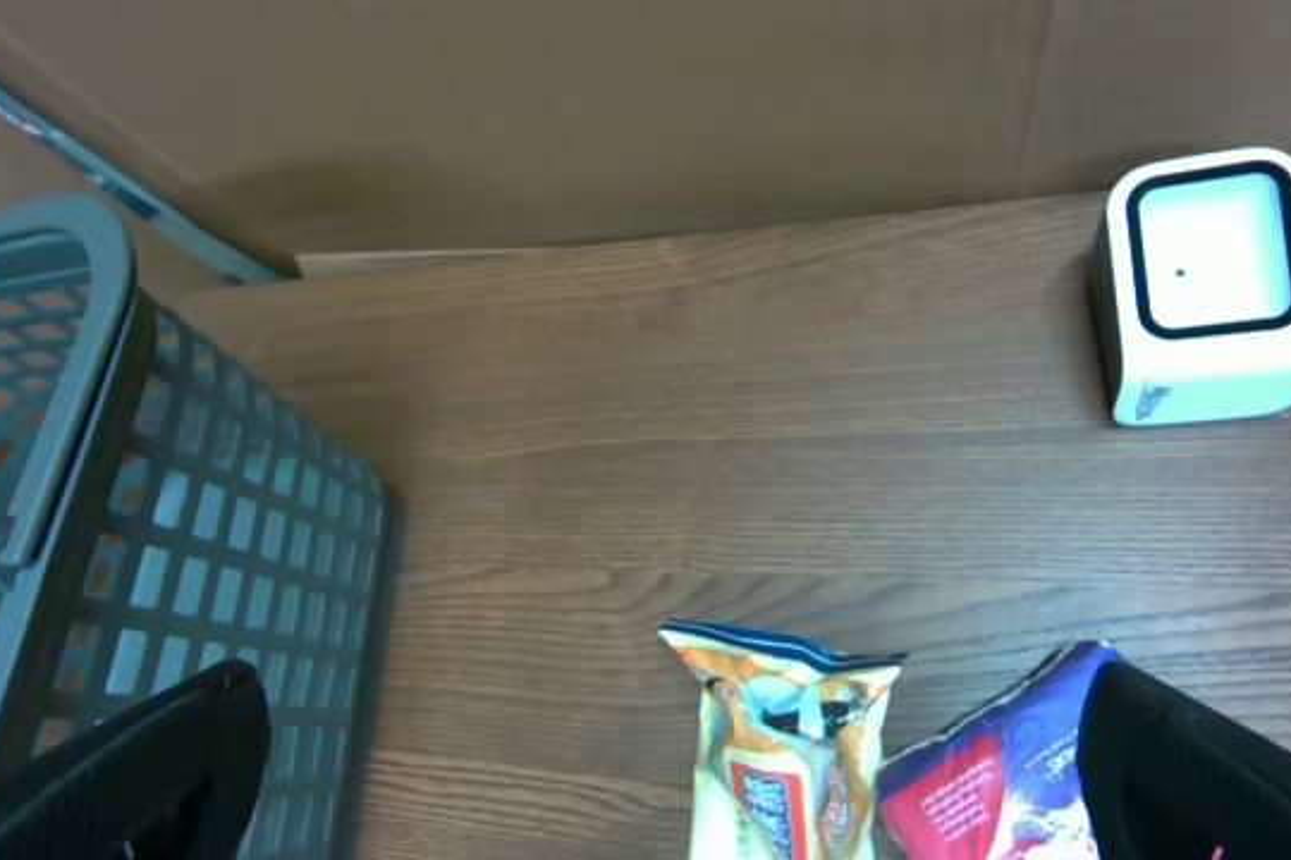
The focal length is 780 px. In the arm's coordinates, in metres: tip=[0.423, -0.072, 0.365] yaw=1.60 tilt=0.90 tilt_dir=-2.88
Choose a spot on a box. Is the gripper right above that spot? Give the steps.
Box: at (1220, 287)
Spot straight below the gripper: (833, 754)
Offset right in the image ~ 0.208 m
Offset up in the image ~ 0.214 m
Image right, in the arm's axes = (cos(yaw), sin(yaw)) = (cos(1.60), sin(1.60)) = (-0.029, 1.000)
Image up, in the arm's axes = (-sin(yaw), cos(yaw)) = (-1.000, -0.029)
Move = offset right * image right + offset up * image up = 0.208 * (-0.029, 1.000) + 0.214 * (-1.000, -0.029) = (-0.220, 0.202) m
Target = tip + move = (0.423, -0.072) + (-0.220, 0.202) = (0.203, 0.130) m
Length of the move = sqrt((-0.220)**2 + 0.202**2) = 0.299 m
Lined up (within 0.02 m)? 0.299 >= 0.02, so no
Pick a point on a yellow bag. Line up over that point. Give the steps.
Yellow bag: at (790, 741)
Spot straight below the gripper: (833, 754)
Offset right in the image ~ -0.018 m
Offset up in the image ~ 0.006 m
Image right, in the arm's axes = (cos(yaw), sin(yaw)) = (cos(1.60), sin(1.60)) = (-0.029, 1.000)
Image up, in the arm's axes = (-sin(yaw), cos(yaw)) = (-1.000, -0.029)
Move = offset right * image right + offset up * image up = -0.018 * (-0.029, 1.000) + 0.006 * (-1.000, -0.029) = (-0.005, -0.018) m
Target = tip + move = (0.423, -0.072) + (-0.005, -0.018) = (0.418, -0.090) m
Length of the move = sqrt((-0.005)**2 + (-0.018)**2) = 0.019 m
Lined up already (within 0.02 m)? 0.019 < 0.02, so yes
